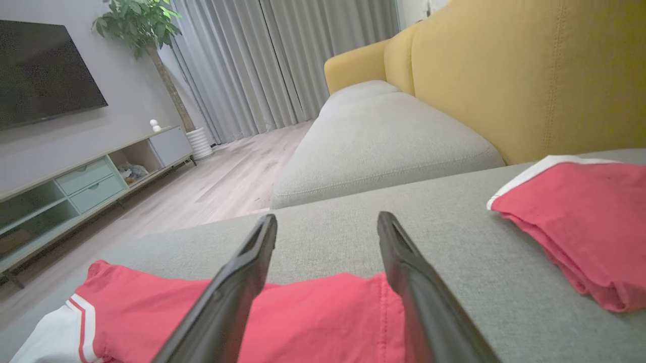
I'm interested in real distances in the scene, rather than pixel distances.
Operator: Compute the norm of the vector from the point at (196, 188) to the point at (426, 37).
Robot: Looks like 1.96 m.
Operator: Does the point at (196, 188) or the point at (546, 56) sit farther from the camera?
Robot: The point at (196, 188) is the farther one.
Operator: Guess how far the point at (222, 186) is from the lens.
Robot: I'd say 1.95 m.
